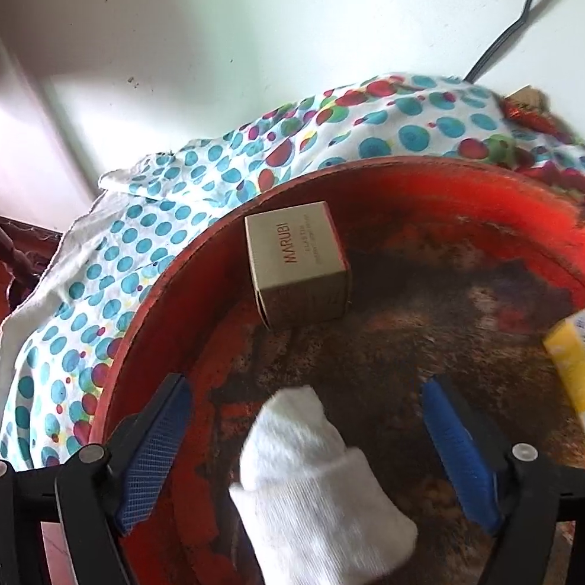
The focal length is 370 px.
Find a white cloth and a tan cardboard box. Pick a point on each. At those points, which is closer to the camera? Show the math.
White cloth: pixel (321, 523), depth ≈ 10.0 cm
Tan cardboard box: pixel (298, 259), depth ≈ 16.4 cm
Depths: 10.0 < 16.4
Closer: white cloth
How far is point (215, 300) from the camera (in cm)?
19.7
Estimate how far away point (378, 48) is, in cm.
31.4
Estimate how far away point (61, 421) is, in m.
0.271
